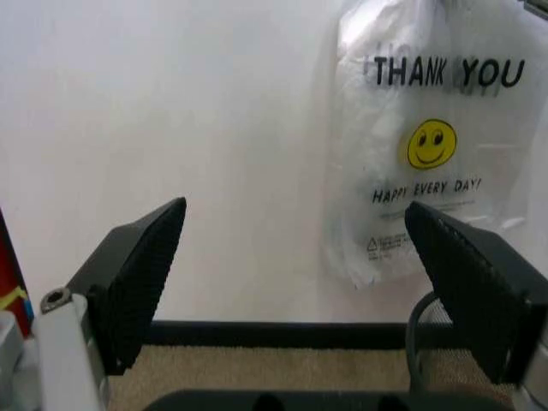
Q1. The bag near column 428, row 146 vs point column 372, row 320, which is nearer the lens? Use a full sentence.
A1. Comparing the bag near column 428, row 146 with point column 372, row 320, the nearer to the camera is the bag near column 428, row 146.

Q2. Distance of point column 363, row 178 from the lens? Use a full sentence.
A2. Point column 363, row 178 lies at roughly 17.0 inches from the camera.

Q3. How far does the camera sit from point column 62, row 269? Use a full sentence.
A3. The distance between the camera and point column 62, row 269 comes out to 22.8 inches.

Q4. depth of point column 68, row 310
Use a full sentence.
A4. Point column 68, row 310 appears at a camera distance of 2.7 inches.

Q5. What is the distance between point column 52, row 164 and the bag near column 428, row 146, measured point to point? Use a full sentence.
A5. The straight-line distance between point column 52, row 164 and the bag near column 428, row 146 is 26.1 inches.

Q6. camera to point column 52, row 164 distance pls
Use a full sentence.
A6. From the lens, point column 52, row 164 is about 20.1 inches away.

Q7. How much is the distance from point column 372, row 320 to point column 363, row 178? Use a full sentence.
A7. The straight-line distance between point column 372, row 320 and point column 363, row 178 is 11.4 inches.

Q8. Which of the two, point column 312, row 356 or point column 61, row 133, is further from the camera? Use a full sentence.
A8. Of point column 312, row 356 and point column 61, row 133, the one sitting further away is point column 312, row 356.

